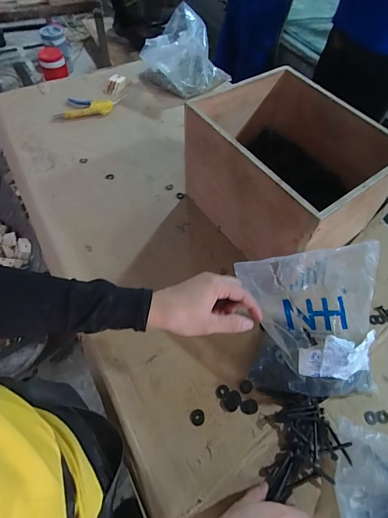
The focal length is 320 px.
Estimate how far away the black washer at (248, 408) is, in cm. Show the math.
Opposite edges: (240, 407), (258, 407)
True size ≈ 2.8 cm
Size in the image = 258 − 240 = 18 px
Depth = focal length × true size ÷ size in the image = 320 × 2.8 ÷ 18 = 49.8 cm
